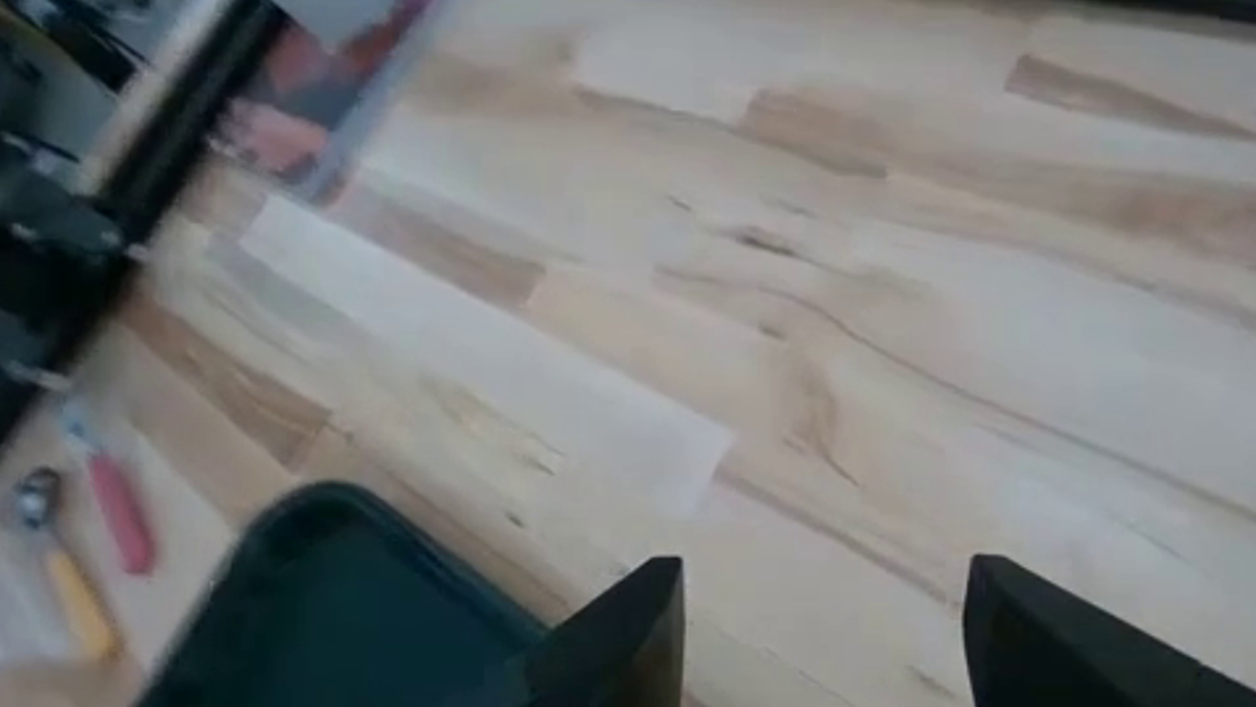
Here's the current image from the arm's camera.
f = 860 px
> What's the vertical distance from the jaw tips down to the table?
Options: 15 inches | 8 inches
8 inches
